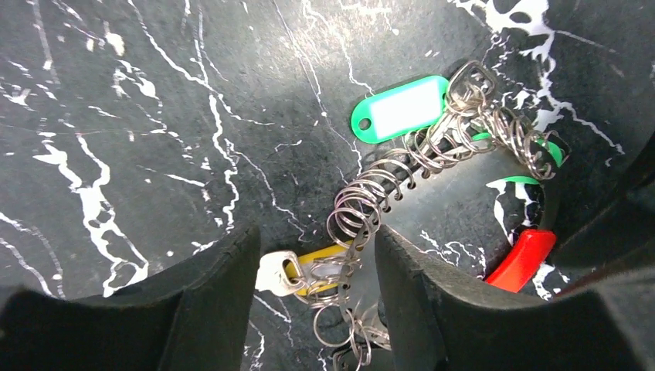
If this photo were flipped top-to-bottom, which side of the green tag at column 403, row 110 would the red plastic segment be on: left or right?
right

If a zoomed-in crop is centered on the red plastic segment and I want it on the yellow tag at column 333, row 250 instead, which way do I slide the crop, left or right?
left

Scrolling through this picture from its lower end, which of the green tag at column 403, row 110 or the red plastic segment do you come across first?
the red plastic segment

Sweeping a ruler's edge top-to-bottom across the picture, which object does it meet first, the green tag at column 403, row 110 or the red plastic segment?
the green tag

